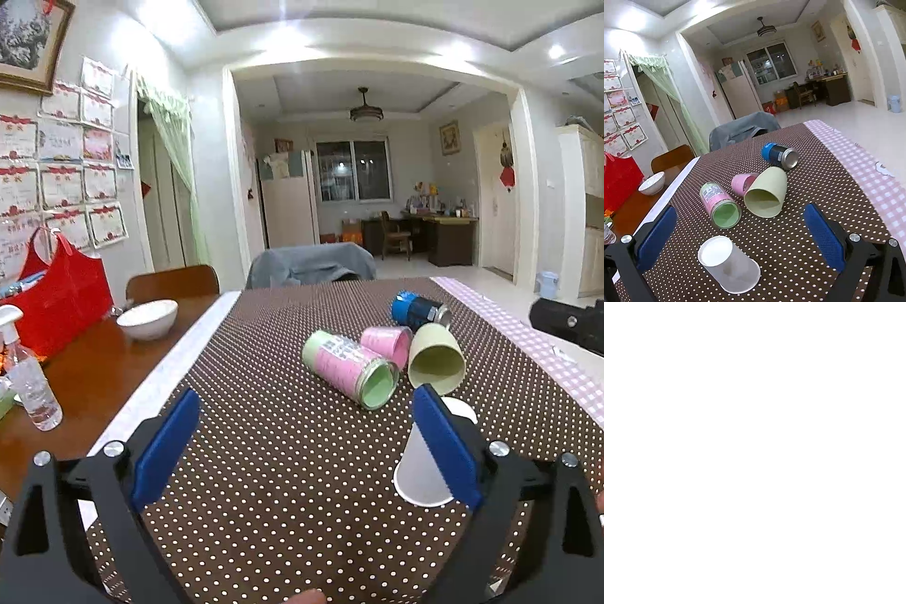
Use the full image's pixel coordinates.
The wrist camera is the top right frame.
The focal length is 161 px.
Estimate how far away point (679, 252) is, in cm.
30.5
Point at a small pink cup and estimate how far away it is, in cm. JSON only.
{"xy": [742, 182], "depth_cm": 37.5}
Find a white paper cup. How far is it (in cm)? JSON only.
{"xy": [729, 264], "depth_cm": 17.0}
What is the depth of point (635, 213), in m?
0.576
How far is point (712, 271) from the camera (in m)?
0.169
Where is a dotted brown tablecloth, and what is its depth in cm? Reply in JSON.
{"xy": [804, 187], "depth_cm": 35.2}
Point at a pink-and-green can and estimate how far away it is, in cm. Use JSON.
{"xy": [720, 205], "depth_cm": 31.2}
